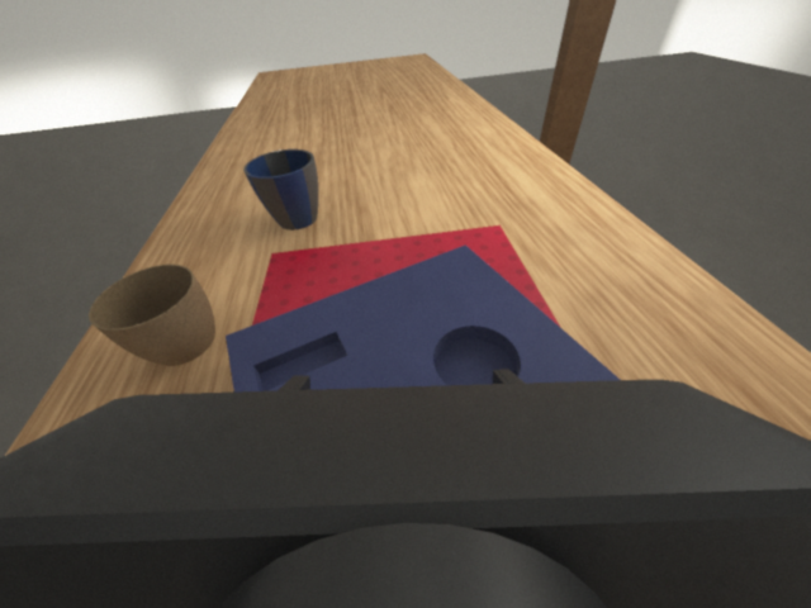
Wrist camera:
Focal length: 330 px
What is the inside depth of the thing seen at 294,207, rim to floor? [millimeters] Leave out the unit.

60

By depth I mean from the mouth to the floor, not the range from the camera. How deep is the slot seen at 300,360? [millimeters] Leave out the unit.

10

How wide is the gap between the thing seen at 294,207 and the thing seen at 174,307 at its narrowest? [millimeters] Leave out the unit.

120

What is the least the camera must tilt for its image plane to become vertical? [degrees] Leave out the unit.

45

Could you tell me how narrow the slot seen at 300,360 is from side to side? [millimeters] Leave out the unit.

24

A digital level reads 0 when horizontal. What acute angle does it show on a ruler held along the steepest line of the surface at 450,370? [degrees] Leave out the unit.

0

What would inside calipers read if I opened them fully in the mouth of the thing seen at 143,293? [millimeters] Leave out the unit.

63

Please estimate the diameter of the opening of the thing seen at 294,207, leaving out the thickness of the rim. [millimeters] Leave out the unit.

67

